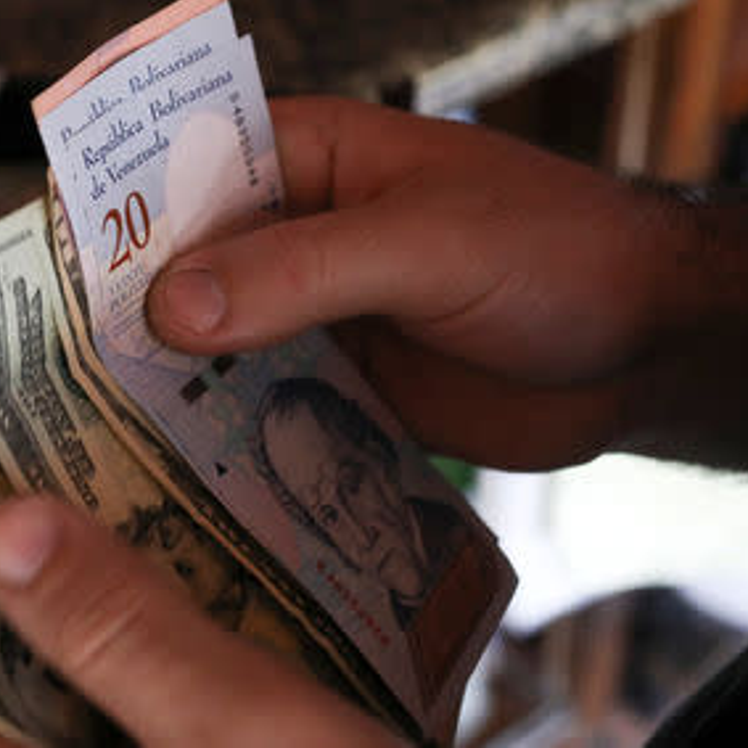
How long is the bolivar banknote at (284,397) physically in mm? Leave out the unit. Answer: 152
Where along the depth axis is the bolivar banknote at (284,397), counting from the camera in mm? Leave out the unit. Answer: 331
